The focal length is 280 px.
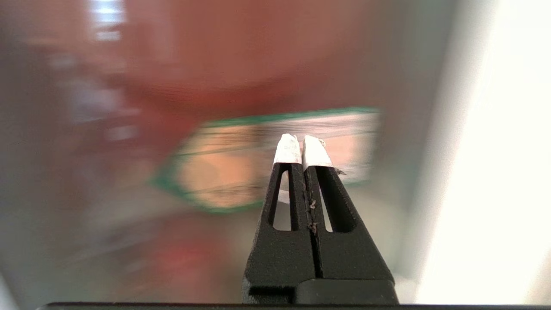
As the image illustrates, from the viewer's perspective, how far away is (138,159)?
288 millimetres

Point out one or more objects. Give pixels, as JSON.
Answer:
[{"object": "green-bordered sticker", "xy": [267, 161]}]

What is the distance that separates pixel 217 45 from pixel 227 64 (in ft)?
0.065

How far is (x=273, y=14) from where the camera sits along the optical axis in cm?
29.5

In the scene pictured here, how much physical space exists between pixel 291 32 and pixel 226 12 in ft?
0.231

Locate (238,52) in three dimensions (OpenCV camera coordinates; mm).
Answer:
(-38, -105, 286)

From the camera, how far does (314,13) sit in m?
0.308

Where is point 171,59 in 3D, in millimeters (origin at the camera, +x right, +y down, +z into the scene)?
(-101, -93, 270)

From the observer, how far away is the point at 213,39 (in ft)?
0.894

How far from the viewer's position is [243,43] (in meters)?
0.288

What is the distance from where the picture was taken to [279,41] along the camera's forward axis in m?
0.293

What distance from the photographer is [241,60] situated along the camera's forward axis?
0.938ft

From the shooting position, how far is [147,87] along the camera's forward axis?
0.269 meters
